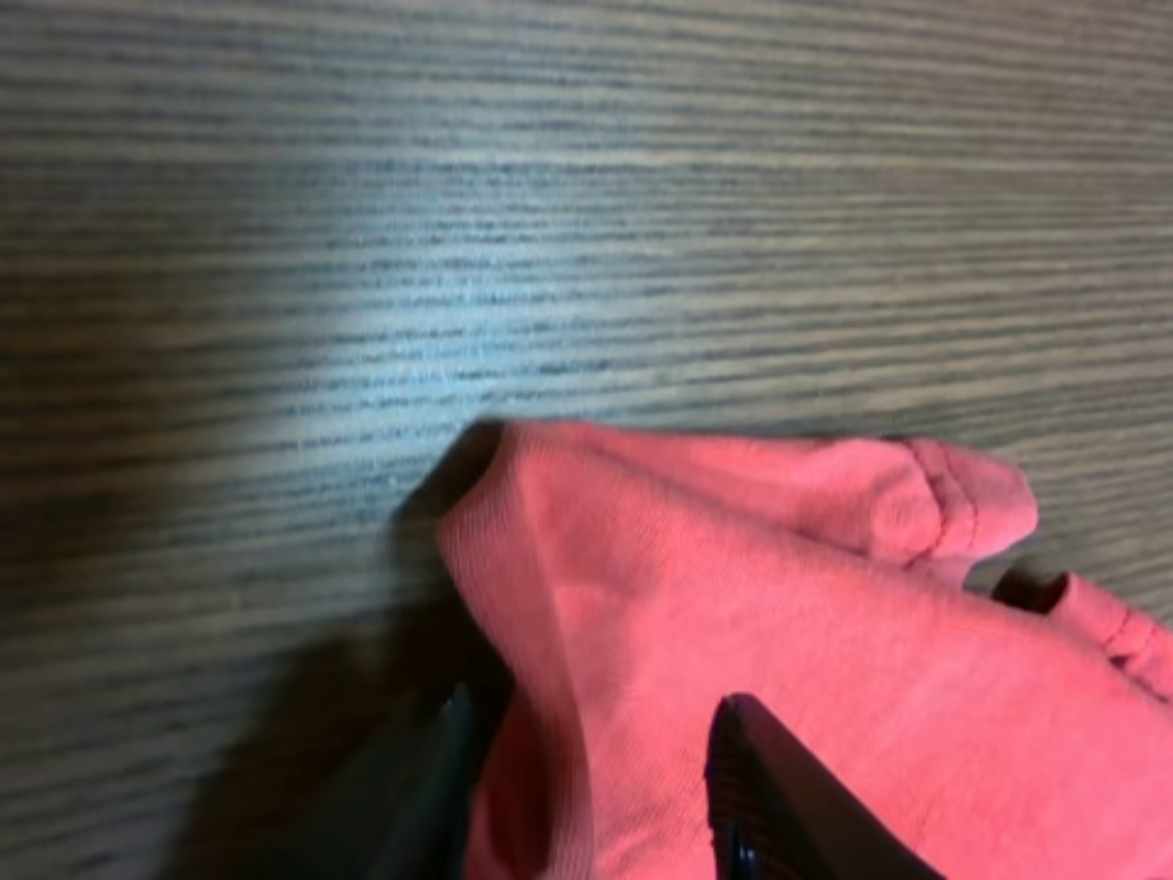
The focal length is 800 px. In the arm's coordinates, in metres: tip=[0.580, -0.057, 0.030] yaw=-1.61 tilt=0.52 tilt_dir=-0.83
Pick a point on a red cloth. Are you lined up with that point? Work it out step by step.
Red cloth: pixel (687, 570)
Spot straight below the gripper: (548, 677)
Offset right in the picture ≈ 0.022 m
Offset up in the picture ≈ 0.012 m
Picture right, in the arm's axes = (cos(yaw), sin(yaw)) = (cos(-1.61), sin(-1.61)) = (-0.039, -0.999)
Picture up, in the arm's axes = (-sin(yaw), cos(yaw)) = (0.999, -0.039)
Move = offset right · picture right + offset up · picture up = 0.022 · (-0.039, -0.999) + 0.012 · (0.999, -0.039) = (0.011, -0.022) m
Target = tip + move = (0.580, -0.057) + (0.011, -0.022) = (0.591, -0.079) m
Distance to move = √(0.011² + (-0.022)²) = 0.025 m
Lined up (within 0.02 m)? 0.025 ≥ 0.02, so no
